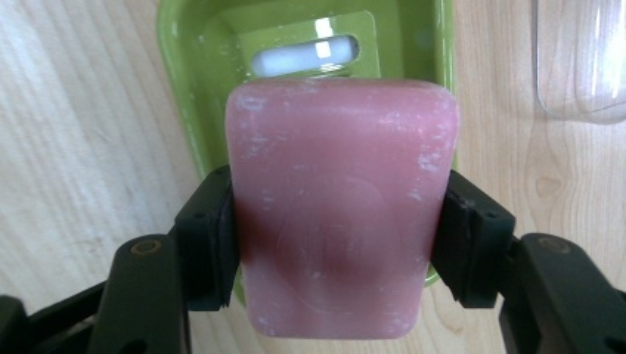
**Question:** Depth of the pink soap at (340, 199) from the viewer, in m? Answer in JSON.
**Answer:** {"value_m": 0.070}

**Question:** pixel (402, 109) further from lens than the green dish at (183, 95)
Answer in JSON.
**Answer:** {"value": false}

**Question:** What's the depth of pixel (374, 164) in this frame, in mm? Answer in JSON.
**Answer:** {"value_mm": 67}

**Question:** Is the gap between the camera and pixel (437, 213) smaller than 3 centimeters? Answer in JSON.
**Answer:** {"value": false}

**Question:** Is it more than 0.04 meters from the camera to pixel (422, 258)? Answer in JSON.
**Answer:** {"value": true}

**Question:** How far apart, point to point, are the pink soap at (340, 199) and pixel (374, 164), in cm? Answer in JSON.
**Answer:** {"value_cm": 1.1}

